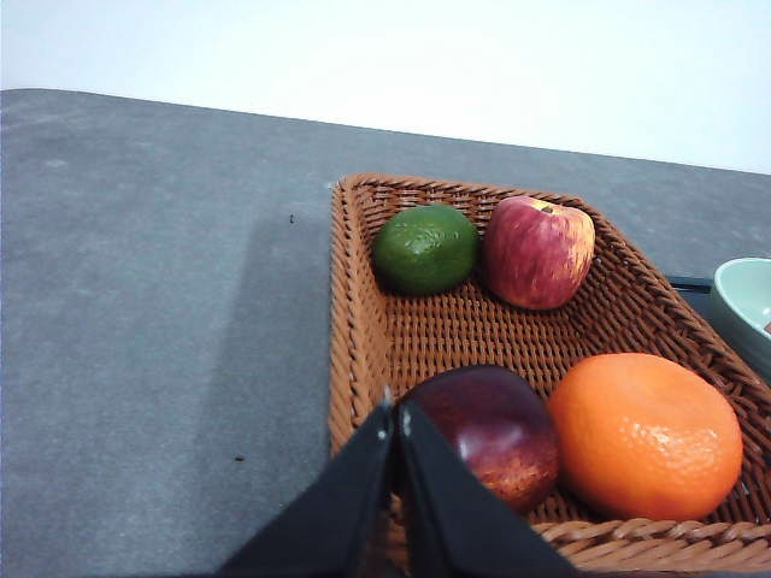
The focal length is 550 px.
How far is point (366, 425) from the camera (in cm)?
11.3
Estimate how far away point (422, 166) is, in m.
0.620
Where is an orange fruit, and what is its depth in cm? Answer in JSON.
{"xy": [648, 436], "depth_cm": 20.9}
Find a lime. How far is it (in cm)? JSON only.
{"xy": [427, 243], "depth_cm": 33.6}
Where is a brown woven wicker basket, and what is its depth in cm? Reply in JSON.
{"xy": [392, 340], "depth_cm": 32.4}
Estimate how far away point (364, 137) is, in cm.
67.7
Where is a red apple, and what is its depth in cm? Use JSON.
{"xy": [539, 241], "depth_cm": 33.3}
